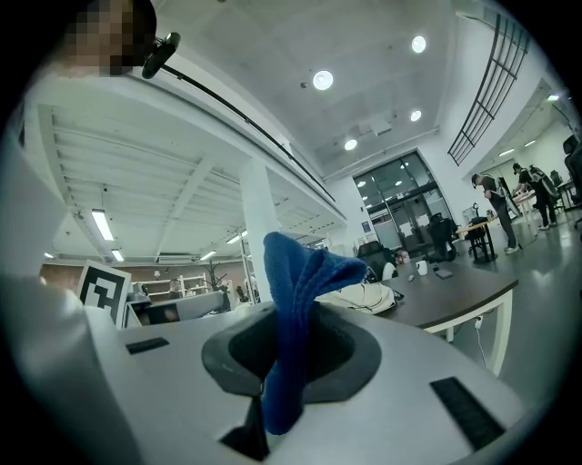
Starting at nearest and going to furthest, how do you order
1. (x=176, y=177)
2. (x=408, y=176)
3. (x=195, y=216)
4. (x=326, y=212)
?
1. (x=176, y=177)
2. (x=195, y=216)
3. (x=326, y=212)
4. (x=408, y=176)

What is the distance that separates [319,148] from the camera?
18.642ft

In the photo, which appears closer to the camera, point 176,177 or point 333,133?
point 176,177

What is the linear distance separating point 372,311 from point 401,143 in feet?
23.836

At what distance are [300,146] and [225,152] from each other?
3934 mm

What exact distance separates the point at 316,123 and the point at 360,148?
253.0 cm

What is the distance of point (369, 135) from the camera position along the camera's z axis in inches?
181.06

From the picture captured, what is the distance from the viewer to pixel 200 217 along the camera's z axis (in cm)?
269.4

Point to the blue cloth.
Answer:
(296, 291)

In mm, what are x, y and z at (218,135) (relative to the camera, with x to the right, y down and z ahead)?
(-736, -946, 1062)

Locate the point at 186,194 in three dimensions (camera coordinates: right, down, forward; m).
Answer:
(-1.587, -0.564, 1.673)

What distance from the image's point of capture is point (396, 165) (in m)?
5.252

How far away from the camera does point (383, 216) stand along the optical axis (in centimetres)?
549.9

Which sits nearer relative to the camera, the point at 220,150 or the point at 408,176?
the point at 220,150

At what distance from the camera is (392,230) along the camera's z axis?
5232 millimetres

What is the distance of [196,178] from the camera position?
4.953 ft

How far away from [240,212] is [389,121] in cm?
682.5

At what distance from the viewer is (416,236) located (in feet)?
15.323
